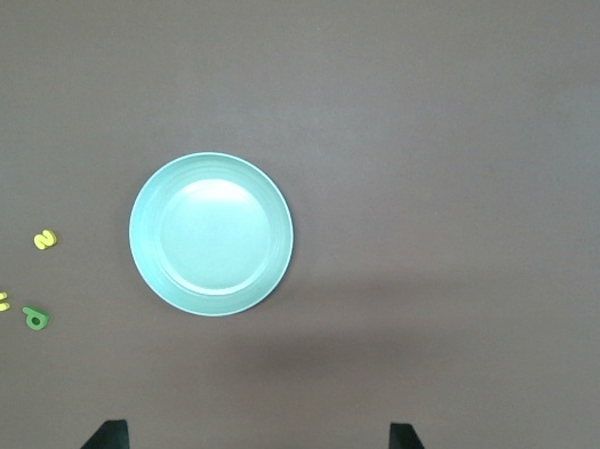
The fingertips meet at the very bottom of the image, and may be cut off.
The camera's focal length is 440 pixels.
**Question:** The pale green plate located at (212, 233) is on the left or the right of the end effector? Reply in plain English.
**Answer:** In the photo, the pale green plate is found to the left of the gripper.

**Question:** Along the gripper frame's vertical axis, how far is the pale green plate from where the gripper points? Reply in plain English.
**Answer:** Aligning the fingers with the pale green plate, as seen in the wrist camera, takes a vertical move of 63 millimeters up.

**Question:** 310 millimeters forward along the gripper axis — would that still leave it short of the pale green plate? True or false?
**Answer:** true

